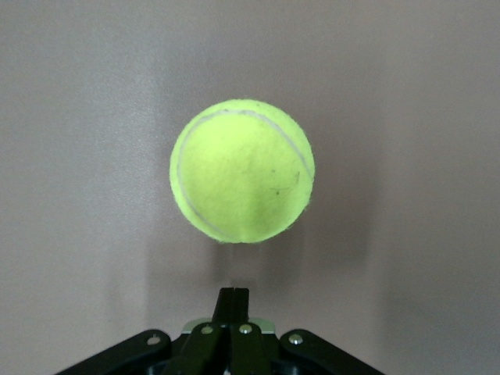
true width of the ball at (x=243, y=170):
0.066 m.
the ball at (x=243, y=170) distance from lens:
0.121 m.
